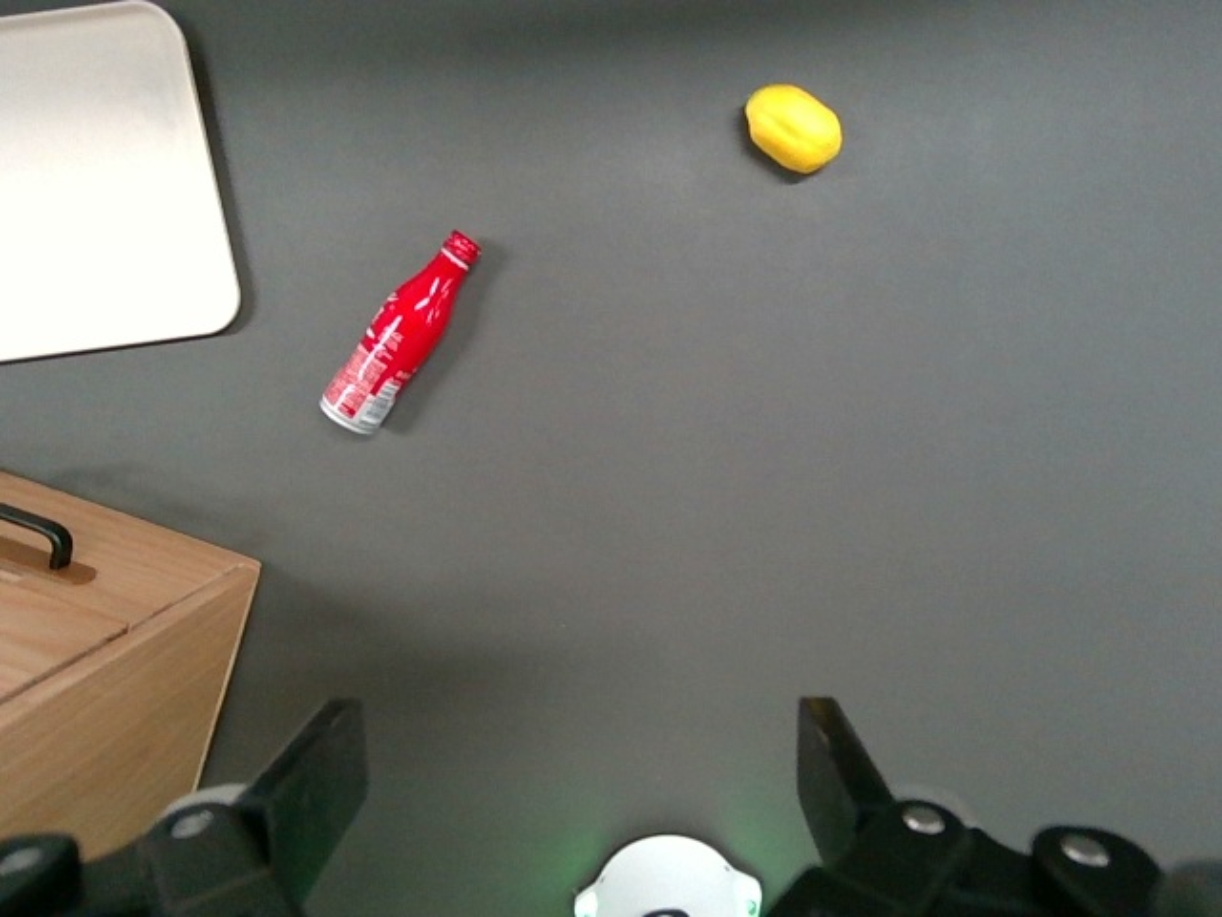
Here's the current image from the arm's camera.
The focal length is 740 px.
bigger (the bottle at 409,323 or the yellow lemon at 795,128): The bottle
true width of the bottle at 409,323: 52 millimeters
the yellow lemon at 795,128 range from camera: 572 millimeters
